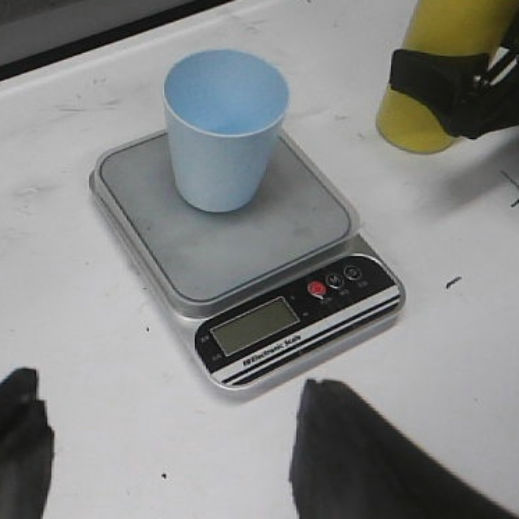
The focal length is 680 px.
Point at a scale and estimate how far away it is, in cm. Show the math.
Pixel: (272, 285)
Opposite edges: (157, 293), (332, 186)
Size in the image = sqrt((332 - 157)^2 + (293 - 186)^2) = 205 px
Physical size: about 14.3 cm
Depth = focal length * physical size / size in the image = 680 * 14.3 / 205 = 47.4 cm
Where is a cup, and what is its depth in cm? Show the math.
Pixel: (226, 95)
Opposite edges: (226, 49), (226, 210)
Size in the image = 210 - 49 = 161 px
Physical size: about 10.0 cm
Depth = focal length * physical size / size in the image = 680 * 10.0 / 161 = 42.2 cm
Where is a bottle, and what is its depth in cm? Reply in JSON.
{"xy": [469, 0], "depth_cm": 43.2}
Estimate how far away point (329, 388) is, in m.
0.110
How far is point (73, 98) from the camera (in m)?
0.570
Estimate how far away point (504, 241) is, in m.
0.495
